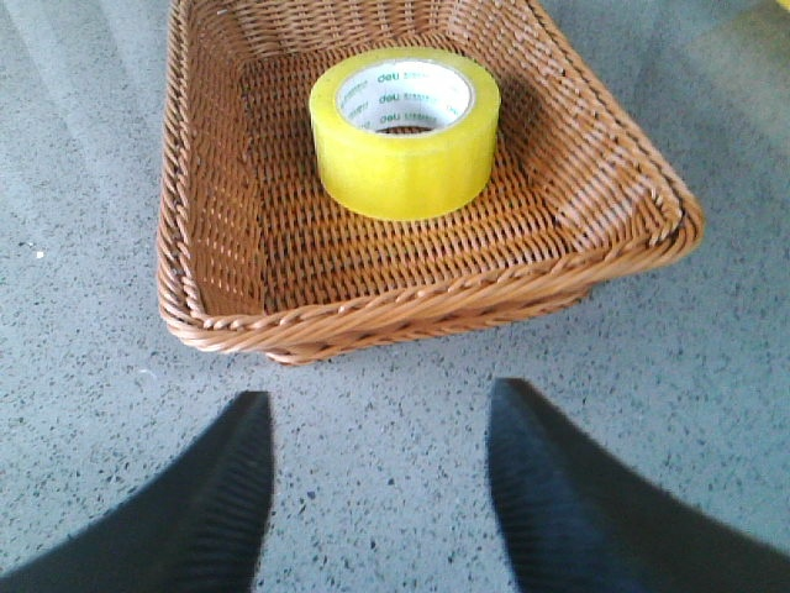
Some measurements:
Does the tape located at 415,176 measure less than 0.08m from side to side?
(A) Yes
(B) No
Answer: B
I'd like the distance from the camera to the tape located at 415,176.
(A) 0.325m
(B) 0.160m
(C) 0.079m
(D) 0.660m
Answer: A
